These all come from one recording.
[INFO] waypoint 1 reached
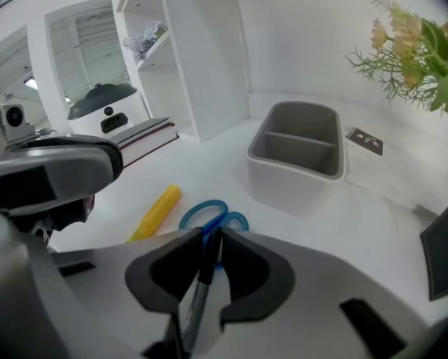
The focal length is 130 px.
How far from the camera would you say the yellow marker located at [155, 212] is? 13.5cm.
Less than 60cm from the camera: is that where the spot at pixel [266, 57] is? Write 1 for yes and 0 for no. 1
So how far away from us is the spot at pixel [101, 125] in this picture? 48.5cm.
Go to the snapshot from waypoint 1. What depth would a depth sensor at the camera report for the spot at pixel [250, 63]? 29.4cm.
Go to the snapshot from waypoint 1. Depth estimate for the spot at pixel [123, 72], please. 262.9cm.
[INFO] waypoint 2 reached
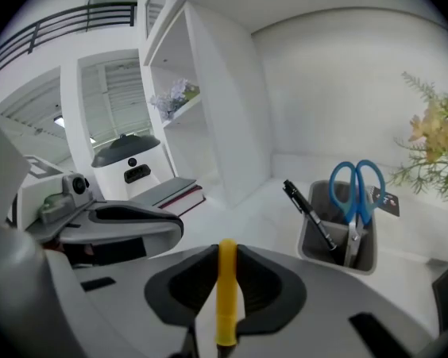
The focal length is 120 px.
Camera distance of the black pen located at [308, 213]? 11.9cm.
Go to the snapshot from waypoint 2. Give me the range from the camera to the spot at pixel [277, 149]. 38.1cm.
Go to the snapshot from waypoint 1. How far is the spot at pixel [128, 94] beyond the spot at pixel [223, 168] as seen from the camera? 33.5cm.
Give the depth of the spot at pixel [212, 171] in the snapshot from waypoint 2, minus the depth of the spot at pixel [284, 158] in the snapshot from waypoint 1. 41.1cm.
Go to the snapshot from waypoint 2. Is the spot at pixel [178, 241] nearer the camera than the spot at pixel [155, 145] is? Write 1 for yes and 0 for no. 1
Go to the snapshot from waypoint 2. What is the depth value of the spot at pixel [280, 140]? 36.6cm.
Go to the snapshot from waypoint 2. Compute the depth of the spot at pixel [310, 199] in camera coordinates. 13.9cm.
